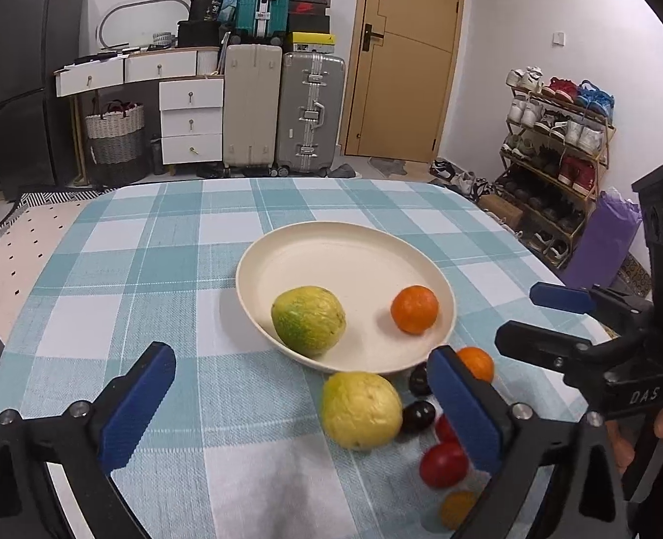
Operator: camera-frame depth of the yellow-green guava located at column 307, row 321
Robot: ~0.227 m
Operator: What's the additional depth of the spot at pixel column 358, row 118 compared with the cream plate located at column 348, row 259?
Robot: ~2.188 m
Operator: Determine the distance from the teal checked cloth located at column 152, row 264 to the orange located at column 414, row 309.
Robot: ~0.296 m
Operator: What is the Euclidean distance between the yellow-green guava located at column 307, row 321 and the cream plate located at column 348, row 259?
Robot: ~0.159 m
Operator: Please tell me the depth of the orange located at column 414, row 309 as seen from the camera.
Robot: ~0.277 m
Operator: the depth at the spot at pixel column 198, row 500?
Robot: ~0.143 m
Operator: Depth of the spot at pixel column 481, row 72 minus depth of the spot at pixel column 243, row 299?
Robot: ~1.898 m
